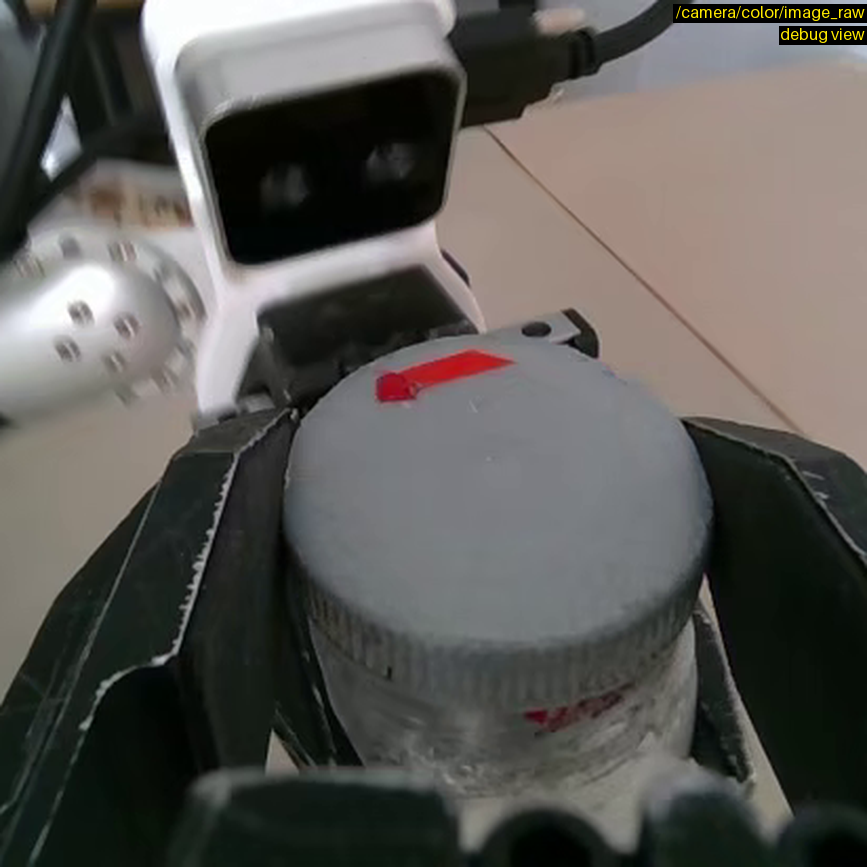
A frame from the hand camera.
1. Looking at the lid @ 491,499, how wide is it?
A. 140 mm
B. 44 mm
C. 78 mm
B
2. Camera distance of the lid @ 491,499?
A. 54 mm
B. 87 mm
B
